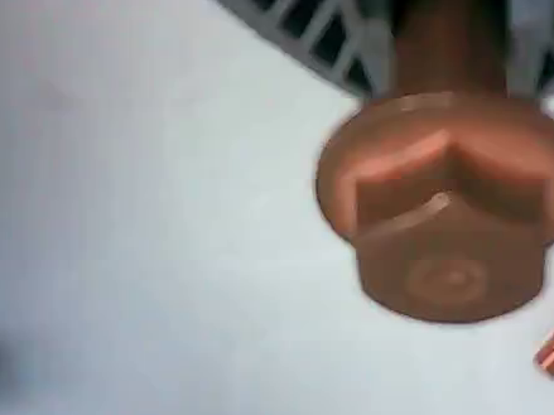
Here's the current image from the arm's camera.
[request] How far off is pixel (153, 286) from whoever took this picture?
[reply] The camera is 0.313m from pixel (153, 286).
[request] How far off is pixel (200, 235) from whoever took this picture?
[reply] The camera is 0.317m from pixel (200, 235).
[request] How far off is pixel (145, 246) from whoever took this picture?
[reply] The camera is 0.318m from pixel (145, 246).
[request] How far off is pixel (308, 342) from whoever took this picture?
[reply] The camera is 0.301m from pixel (308, 342).
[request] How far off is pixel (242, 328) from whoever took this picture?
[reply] The camera is 0.305m from pixel (242, 328).
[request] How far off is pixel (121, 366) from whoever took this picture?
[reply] The camera is 0.306m from pixel (121, 366).
